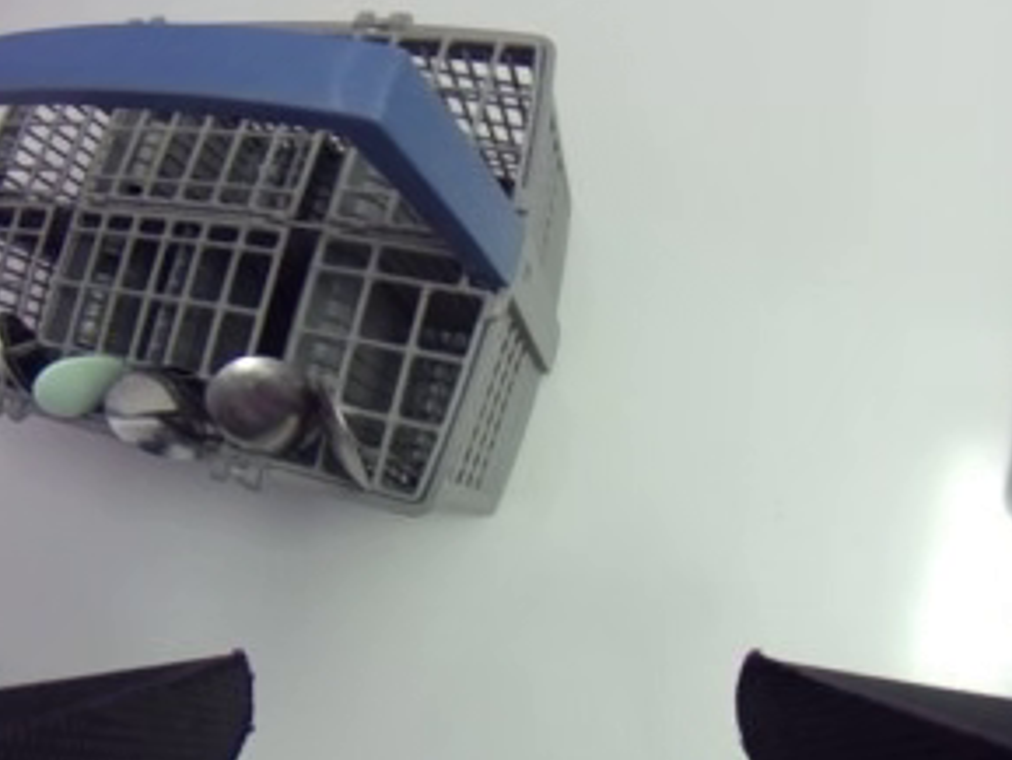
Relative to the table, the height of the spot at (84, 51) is 21.8 cm.
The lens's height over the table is 32.4 cm.
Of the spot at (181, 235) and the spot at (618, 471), the spot at (181, 235) is higher.
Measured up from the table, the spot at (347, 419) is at 11.8 cm.
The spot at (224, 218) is 12.1 cm above the table.
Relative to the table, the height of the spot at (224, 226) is 12.0 cm.
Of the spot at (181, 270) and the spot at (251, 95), the spot at (251, 95) is higher.
